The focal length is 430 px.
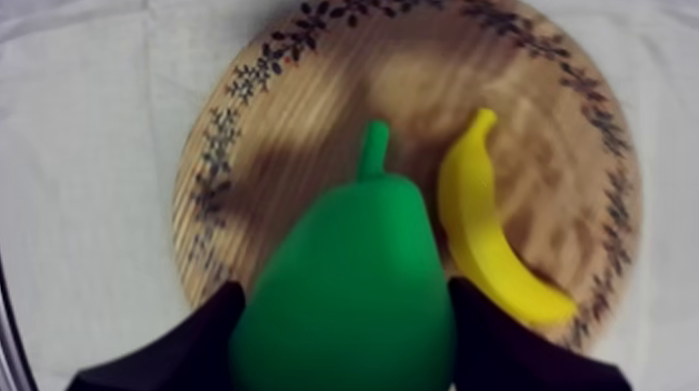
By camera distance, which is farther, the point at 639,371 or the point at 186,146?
the point at 639,371

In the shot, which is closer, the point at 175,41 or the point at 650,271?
the point at 175,41

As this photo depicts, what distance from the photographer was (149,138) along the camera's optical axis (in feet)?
0.782

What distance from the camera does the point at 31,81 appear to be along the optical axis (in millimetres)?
228

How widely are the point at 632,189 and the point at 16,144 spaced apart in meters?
0.426

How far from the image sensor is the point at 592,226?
253 mm

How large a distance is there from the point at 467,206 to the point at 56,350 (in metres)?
0.305

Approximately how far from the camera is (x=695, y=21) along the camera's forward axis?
24.1 centimetres

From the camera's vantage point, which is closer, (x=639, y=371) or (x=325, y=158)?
(x=325, y=158)

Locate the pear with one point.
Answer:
(351, 287)

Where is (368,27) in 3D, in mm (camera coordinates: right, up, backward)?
(10, 95, -232)

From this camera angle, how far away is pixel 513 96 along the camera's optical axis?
0.798 feet

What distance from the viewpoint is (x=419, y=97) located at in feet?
0.794

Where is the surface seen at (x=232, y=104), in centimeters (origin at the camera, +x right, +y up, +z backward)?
(-6.5, 5.0, -23.1)

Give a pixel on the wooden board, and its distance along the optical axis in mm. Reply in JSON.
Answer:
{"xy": [311, 130], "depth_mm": 240}

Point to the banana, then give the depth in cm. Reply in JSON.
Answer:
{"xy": [486, 230], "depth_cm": 22.4}

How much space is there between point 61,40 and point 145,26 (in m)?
0.066

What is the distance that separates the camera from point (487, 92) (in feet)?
0.796

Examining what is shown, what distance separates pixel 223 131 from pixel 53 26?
0.496 ft

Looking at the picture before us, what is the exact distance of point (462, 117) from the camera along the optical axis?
0.802 feet
